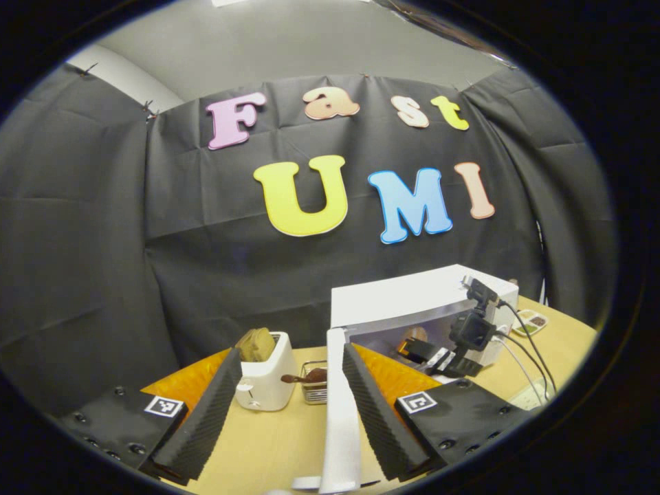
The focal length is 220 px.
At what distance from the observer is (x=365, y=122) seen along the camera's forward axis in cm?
86.0

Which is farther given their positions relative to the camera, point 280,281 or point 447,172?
point 447,172

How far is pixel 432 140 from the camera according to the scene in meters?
0.892

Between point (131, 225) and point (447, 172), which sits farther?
point (447, 172)

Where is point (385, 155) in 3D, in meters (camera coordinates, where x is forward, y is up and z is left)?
(0.854, 0.441, -0.255)

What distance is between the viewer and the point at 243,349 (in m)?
0.435

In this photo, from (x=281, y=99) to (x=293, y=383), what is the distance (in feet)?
4.367

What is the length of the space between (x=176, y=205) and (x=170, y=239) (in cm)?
16.0

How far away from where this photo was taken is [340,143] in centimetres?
84.3

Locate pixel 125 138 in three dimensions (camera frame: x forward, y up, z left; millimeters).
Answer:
(522, 572, 855)

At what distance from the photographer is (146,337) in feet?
1.639

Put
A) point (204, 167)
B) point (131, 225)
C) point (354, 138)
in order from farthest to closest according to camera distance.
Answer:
point (354, 138) → point (204, 167) → point (131, 225)

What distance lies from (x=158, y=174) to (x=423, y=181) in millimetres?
1144

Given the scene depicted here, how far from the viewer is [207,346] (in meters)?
0.662

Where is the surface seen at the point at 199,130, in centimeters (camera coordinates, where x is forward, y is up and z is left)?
(75.8, 63.8, 57.9)

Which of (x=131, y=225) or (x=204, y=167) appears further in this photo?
(x=204, y=167)

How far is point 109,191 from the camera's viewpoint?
46.1 centimetres

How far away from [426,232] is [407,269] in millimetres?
194

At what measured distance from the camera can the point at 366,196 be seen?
0.825 meters

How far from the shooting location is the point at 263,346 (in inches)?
18.12

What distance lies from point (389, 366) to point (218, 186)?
0.850 m

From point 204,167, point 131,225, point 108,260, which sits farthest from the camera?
point 204,167

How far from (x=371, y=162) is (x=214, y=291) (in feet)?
2.757
